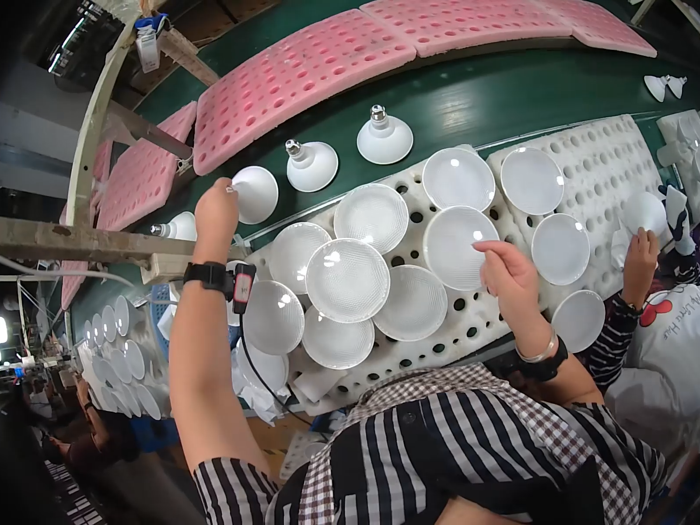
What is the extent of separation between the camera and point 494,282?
288 mm

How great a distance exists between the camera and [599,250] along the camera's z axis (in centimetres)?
38.4

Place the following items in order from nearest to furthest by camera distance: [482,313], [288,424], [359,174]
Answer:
[482,313] < [359,174] < [288,424]

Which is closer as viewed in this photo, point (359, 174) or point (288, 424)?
point (359, 174)

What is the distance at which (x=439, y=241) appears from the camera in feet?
1.174

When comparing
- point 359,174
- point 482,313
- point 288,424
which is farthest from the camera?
point 288,424

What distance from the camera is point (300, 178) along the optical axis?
51.8 centimetres

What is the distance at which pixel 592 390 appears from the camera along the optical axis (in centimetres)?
23.4

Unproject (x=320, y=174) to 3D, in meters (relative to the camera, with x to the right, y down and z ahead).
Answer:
(-0.060, -0.175, 0.518)

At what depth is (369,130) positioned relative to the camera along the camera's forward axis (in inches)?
18.70

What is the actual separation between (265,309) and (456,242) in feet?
1.034

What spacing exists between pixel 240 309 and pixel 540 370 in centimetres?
42.5

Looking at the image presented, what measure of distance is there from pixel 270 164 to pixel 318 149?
130 mm

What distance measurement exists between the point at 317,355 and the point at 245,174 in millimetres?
357

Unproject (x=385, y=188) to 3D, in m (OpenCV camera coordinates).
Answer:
(0.055, -0.117, 0.412)

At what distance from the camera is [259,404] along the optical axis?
20.99 inches

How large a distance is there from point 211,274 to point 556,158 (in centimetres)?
65.0

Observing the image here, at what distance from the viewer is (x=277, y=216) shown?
57.4cm

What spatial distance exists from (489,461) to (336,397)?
39.4cm

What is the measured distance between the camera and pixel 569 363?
25.3 cm

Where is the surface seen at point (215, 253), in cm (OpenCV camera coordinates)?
(-17.4, -1.2, 31.5)

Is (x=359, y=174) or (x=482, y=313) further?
(x=359, y=174)
